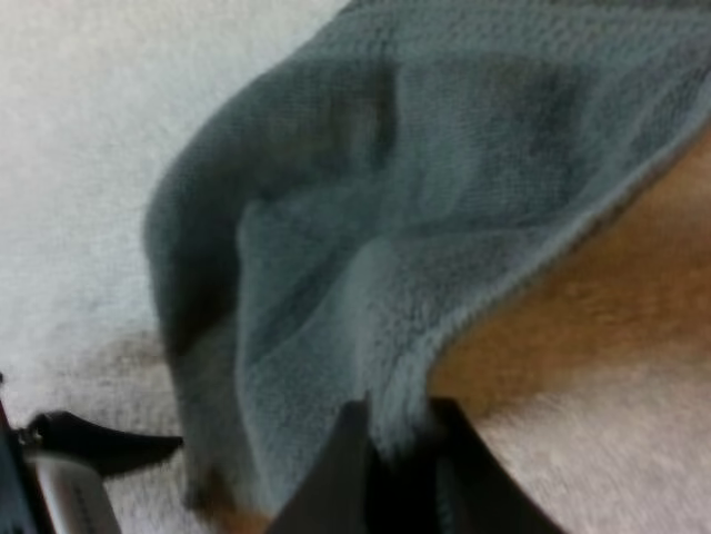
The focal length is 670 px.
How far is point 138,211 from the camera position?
0.381m

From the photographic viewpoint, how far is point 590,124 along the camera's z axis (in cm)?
26.7

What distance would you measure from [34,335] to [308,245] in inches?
7.72

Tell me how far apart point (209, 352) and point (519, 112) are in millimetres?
191

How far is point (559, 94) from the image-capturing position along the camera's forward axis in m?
0.271

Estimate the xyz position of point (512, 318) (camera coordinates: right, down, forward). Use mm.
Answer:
(64, 18, 292)

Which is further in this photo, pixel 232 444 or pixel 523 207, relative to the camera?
pixel 232 444

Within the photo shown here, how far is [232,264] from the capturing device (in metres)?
0.344

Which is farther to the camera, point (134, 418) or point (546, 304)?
point (134, 418)

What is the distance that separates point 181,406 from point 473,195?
18.7 centimetres

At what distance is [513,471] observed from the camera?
0.288 metres

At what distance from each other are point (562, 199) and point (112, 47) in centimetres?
27.7

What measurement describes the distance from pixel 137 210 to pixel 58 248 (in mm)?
62

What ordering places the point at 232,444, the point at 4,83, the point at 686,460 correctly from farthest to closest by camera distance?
the point at 4,83 > the point at 232,444 > the point at 686,460

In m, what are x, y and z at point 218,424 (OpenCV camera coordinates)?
(-0.072, 0.073, 0.339)

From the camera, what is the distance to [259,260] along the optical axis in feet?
1.082

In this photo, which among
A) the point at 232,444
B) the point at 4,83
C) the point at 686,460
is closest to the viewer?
the point at 686,460

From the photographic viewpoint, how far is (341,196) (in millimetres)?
319

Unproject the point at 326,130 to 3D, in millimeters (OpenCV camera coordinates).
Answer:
(-17, -67, 311)

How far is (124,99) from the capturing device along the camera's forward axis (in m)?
0.390

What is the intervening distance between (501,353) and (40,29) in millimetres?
345

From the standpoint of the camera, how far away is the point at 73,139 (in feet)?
1.327

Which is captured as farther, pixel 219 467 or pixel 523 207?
pixel 219 467
